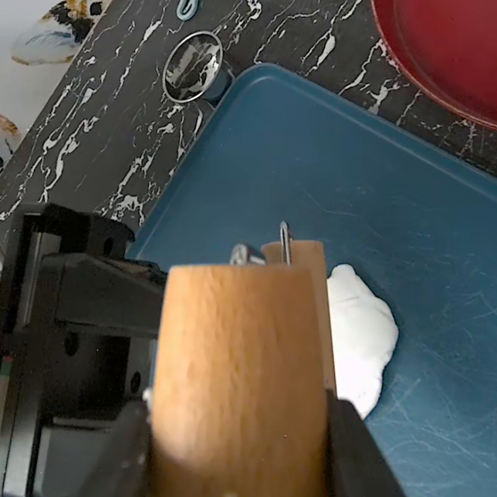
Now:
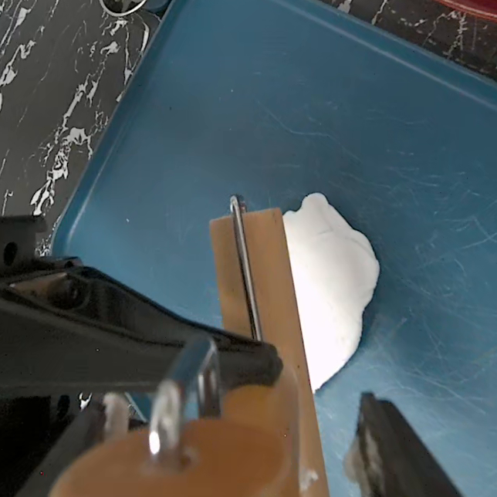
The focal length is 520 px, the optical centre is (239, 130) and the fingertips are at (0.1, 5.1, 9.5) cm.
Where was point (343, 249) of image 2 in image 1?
[367, 314]
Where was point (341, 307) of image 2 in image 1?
[364, 364]
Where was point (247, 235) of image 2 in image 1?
[292, 259]
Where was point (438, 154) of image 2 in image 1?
[451, 237]
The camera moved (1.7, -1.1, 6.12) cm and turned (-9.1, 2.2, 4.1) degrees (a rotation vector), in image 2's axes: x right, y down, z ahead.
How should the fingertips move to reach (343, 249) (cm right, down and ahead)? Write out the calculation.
Same point in image 1: (367, 314)
Lens distortion: small, but non-square pixels can throw off triangulation
Depth by eye ~ 28.9 cm
Right of the camera ~ 5.8 cm
Down from the camera ~ 6.2 cm
Offset = (right, down, depth) - fingertips = (5.8, 6.2, 28.9) - (0.1, 5.1, 9.5) = (5.7, 1.1, 19.4) cm
Between the fingers? no
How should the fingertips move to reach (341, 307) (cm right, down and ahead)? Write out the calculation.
Same point in image 1: (364, 364)
Lens distortion: small, but non-square pixels can throw off triangulation
Depth by eye ~ 28.2 cm
Right of the camera ~ 5.6 cm
Down from the camera ~ 9.0 cm
Offset = (right, down, depth) - fingertips = (5.6, 9.0, 28.2) - (0.1, 5.1, 9.5) = (5.5, 3.9, 18.7) cm
Between the fingers? no
